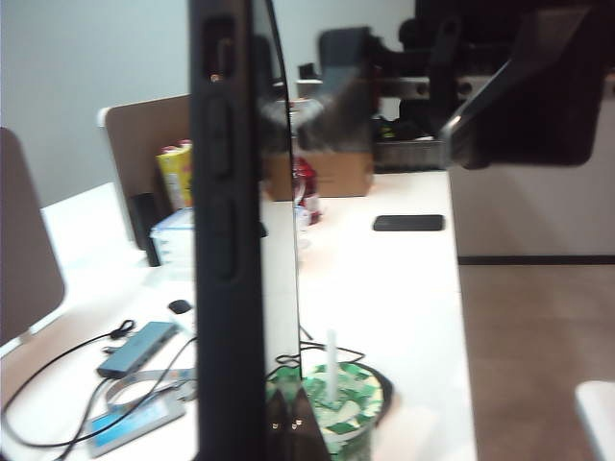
1. What depth does the camera see pixel 412,441 at (centimeters)? Reply in plain English.
Maybe 46.0 cm.
2. What's the depth to pixel 134,374 (centimeters)? Reply in plain English.
Around 60.7 cm.
3. please estimate depth for the black phone at 232,241
[centimeters] Reply in plain English.
5.9 cm, roughly.
